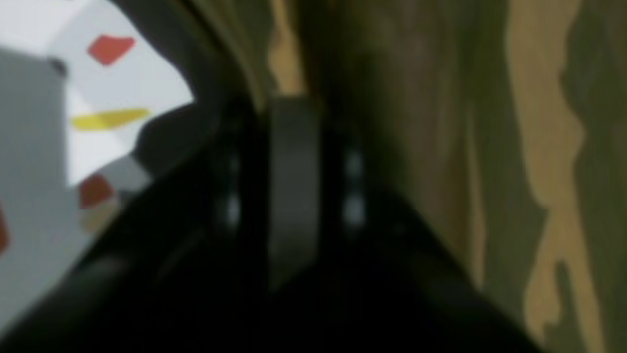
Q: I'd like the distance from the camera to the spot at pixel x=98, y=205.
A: Approx. 12.1 centimetres.
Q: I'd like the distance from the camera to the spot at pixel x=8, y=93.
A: Approx. 12.2 centimetres.
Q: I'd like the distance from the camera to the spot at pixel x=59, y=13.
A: Approx. 12.7 centimetres.
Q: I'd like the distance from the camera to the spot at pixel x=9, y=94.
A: Approx. 12.2 centimetres.
